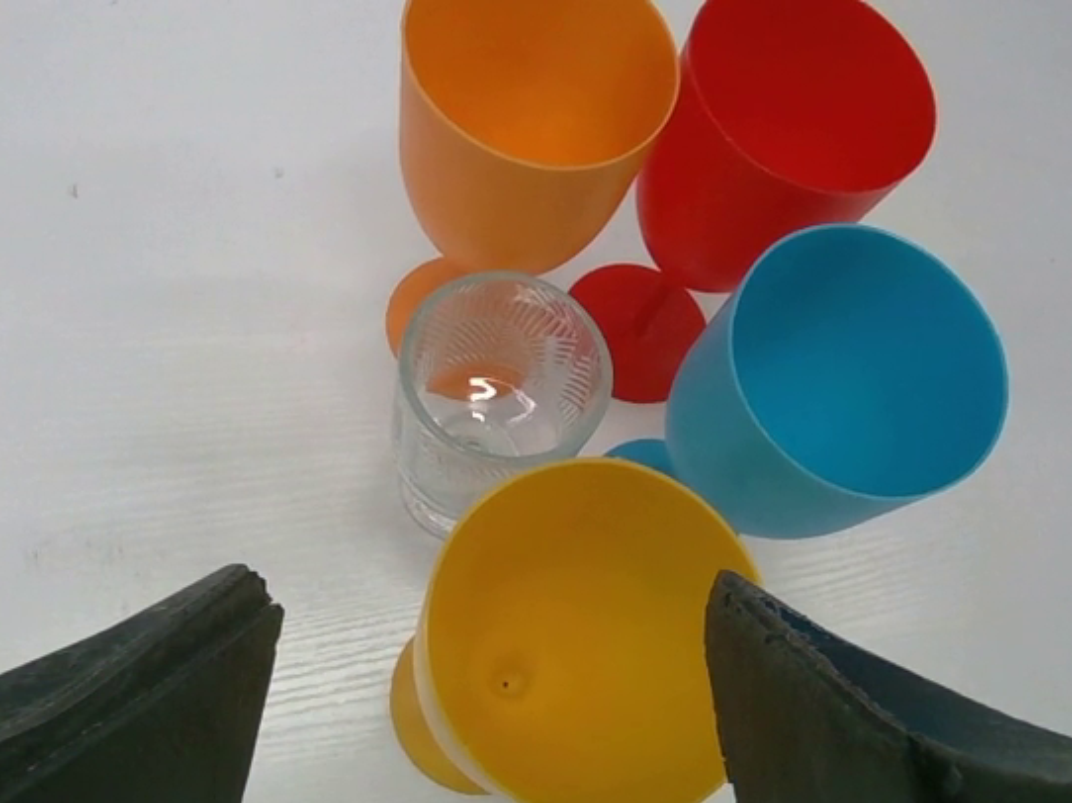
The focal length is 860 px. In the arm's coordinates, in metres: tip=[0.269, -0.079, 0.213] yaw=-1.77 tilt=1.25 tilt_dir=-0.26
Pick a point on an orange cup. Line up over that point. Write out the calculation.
Orange cup: pixel (538, 78)
Spot straight below the gripper: (415, 700)
Error right in the image ≈ 0.024 m
Error up in the image ≈ 0.198 m
Image right, in the arm's axes = (cos(yaw), sin(yaw)) = (cos(-1.77), sin(-1.77)) = (-0.198, -0.980)
Image up, in the arm's axes = (-sin(yaw), cos(yaw)) = (0.980, -0.198)
Move = error right × image right + error up × image up = 0.024 × (-0.198, -0.980) + 0.198 × (0.980, -0.198) = (0.189, -0.063) m
Goal = tip + move = (0.269, -0.079) + (0.189, -0.063) = (0.458, -0.142) m
Distance to move = √(0.189² + (-0.063)²) = 0.199 m
Lined up before the move (within 0.02 m)? 0.199 ≥ 0.02, so no
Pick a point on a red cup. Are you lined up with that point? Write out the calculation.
Red cup: pixel (800, 129)
Spot straight below the gripper: (415, 700)
Error right in the image ≈ 0.116 m
Error up in the image ≈ 0.184 m
Image right, in the arm's axes = (cos(yaw), sin(yaw)) = (cos(-1.77), sin(-1.77)) = (-0.198, -0.980)
Image up, in the arm's axes = (-sin(yaw), cos(yaw)) = (0.980, -0.198)
Move = error right × image right + error up × image up = 0.116 × (-0.198, -0.980) + 0.184 × (0.980, -0.198) = (0.157, -0.150) m
Goal = tip + move = (0.269, -0.079) + (0.157, -0.150) = (0.426, -0.229) m
Distance to move = √(0.157² + (-0.150)²) = 0.217 m
Lined up (within 0.02 m)? 0.217 ≥ 0.02, so no
